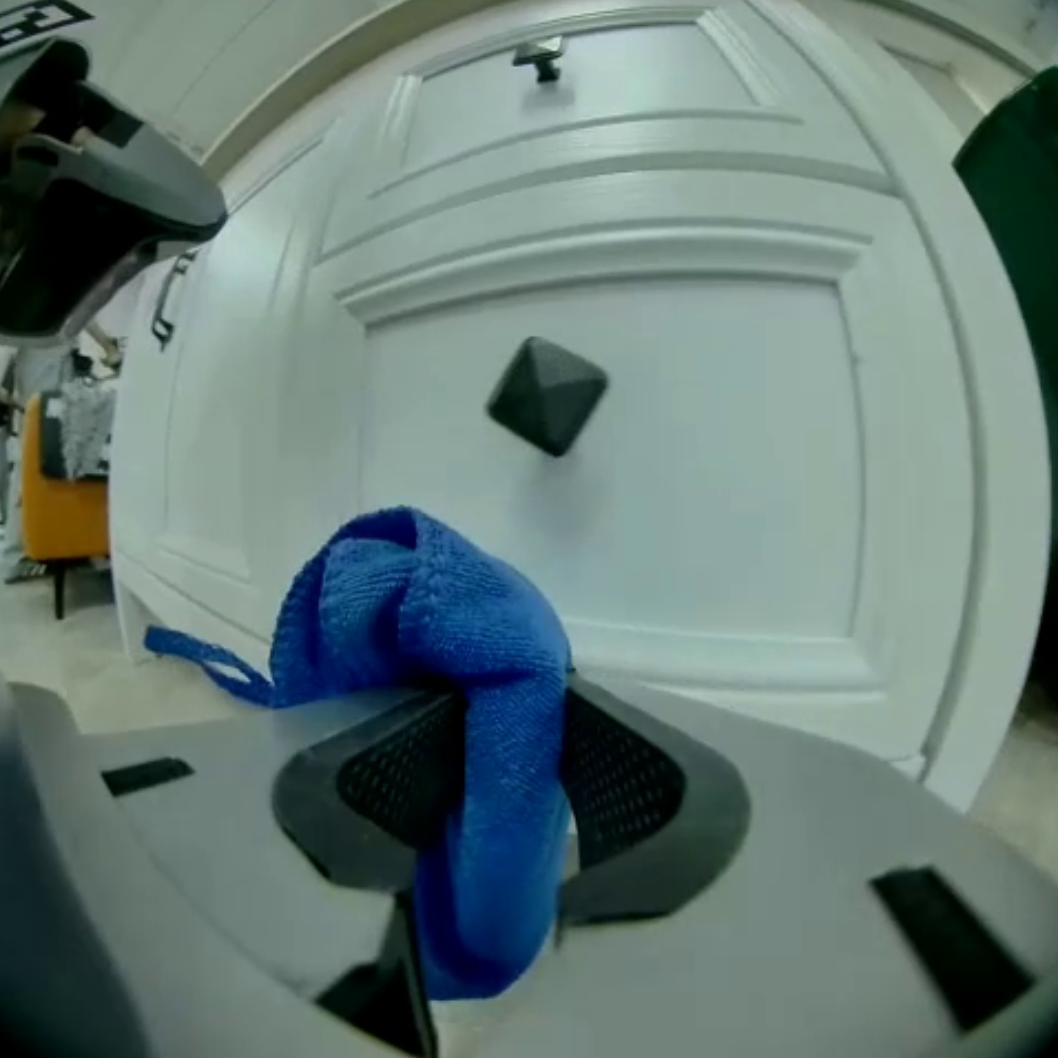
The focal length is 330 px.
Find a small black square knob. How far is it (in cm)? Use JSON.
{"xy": [550, 390], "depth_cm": 9.5}
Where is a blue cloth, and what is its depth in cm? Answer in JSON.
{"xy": [397, 600], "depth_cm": 7.8}
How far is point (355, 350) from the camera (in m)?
0.141
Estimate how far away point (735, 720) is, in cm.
6.0
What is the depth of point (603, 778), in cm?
6.8
